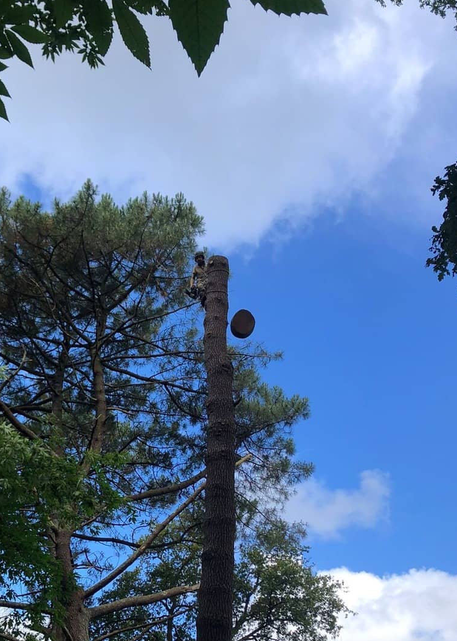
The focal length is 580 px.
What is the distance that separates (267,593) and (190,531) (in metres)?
3.48

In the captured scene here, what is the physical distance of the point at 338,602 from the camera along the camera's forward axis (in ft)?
44.6

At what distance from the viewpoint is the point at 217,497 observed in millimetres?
4155

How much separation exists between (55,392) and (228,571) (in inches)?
242

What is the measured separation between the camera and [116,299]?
10118 millimetres

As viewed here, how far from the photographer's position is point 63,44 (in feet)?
9.77

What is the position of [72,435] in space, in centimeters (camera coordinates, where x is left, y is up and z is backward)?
(267, -197, -990)

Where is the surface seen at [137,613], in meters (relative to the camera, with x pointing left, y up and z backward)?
(1.94, -6.23, -12.33)

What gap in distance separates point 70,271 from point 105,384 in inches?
80.0

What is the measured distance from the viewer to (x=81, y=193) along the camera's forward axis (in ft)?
31.7

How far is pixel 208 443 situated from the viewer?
4.57 m

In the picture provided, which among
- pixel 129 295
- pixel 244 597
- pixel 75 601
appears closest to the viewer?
pixel 75 601

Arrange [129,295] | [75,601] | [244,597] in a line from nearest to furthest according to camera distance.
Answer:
1. [75,601]
2. [129,295]
3. [244,597]

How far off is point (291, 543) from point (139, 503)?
9.62 ft

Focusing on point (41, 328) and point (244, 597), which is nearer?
point (41, 328)

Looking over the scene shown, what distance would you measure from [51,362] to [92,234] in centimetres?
232

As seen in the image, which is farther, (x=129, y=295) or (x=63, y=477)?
(x=129, y=295)

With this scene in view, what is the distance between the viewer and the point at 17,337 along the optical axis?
10.1 meters

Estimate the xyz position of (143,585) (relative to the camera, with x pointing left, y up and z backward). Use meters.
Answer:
(1.85, -5.78, -12.61)

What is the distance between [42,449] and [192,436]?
444 cm

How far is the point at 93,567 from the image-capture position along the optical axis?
872 centimetres

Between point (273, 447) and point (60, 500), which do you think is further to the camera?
point (273, 447)

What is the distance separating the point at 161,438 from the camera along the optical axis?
1003 cm
